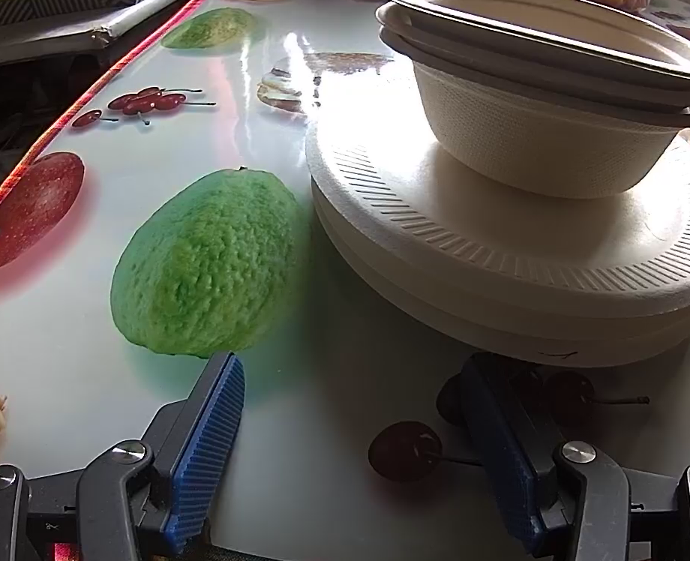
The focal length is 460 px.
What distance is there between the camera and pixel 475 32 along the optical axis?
10.0cm

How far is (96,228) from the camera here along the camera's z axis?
6.64 inches

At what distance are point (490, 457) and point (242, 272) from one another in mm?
100

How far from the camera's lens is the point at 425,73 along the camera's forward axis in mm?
127

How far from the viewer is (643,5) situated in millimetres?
430

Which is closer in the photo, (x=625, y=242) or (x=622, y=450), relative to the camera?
(x=622, y=450)

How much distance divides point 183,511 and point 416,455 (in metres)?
0.063

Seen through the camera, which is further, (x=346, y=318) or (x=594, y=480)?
(x=346, y=318)

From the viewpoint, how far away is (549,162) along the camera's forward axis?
128 millimetres

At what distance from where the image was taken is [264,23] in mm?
313

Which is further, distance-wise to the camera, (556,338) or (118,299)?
(118,299)

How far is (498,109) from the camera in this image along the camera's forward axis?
119 millimetres

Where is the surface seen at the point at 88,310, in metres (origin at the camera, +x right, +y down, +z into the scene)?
(-0.089, 0.012, 0.143)

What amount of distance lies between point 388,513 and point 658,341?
89 mm

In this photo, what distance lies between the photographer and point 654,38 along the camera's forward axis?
145mm

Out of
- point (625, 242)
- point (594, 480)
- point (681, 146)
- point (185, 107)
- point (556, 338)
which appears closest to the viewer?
point (594, 480)

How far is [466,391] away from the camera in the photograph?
0.114 m

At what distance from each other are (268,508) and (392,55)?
265 mm

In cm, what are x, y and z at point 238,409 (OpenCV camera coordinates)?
(-2.8, 3.5, 11.8)

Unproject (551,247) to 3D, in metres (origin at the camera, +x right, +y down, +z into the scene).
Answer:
(0.063, -0.009, 0.131)

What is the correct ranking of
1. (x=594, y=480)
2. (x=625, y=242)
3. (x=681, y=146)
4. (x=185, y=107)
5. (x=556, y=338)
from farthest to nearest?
1. (x=185, y=107)
2. (x=681, y=146)
3. (x=625, y=242)
4. (x=556, y=338)
5. (x=594, y=480)

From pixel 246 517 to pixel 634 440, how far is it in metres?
0.110

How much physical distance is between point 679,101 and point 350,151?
0.109m
